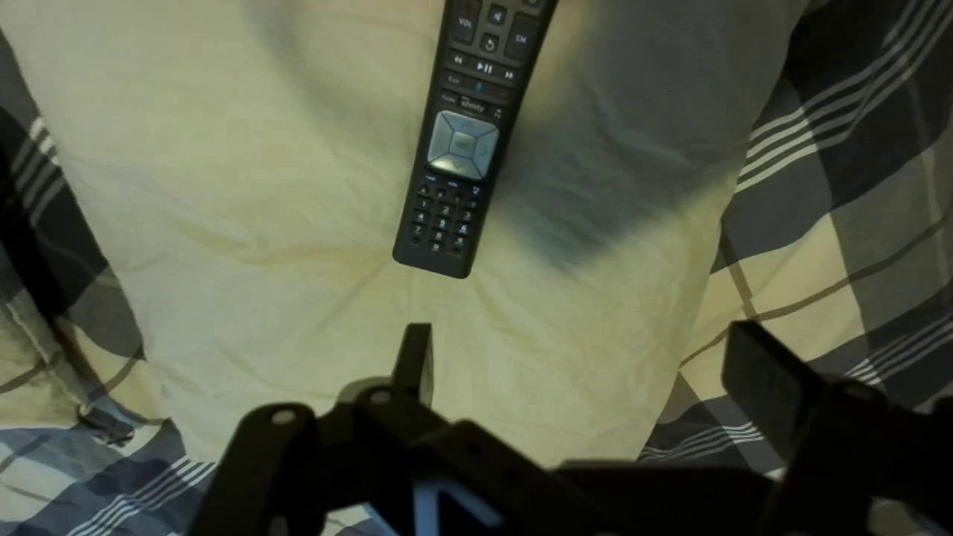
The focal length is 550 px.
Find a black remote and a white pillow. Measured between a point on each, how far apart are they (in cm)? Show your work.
Black remote: pixel (494, 28), depth ≈ 23.7 cm
White pillow: pixel (233, 109), depth ≈ 29.4 cm
Offset in the image plane ≈ 14.0 cm
Depth offset = 29.4 - 23.7 = 5.7 cm
Total distance = √(offset in the image plane² + depth offset²) = √(14.0² + 5.7²) = 15.1 cm
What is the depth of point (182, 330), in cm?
41.7
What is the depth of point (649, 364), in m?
0.397
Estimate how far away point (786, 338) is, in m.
0.484
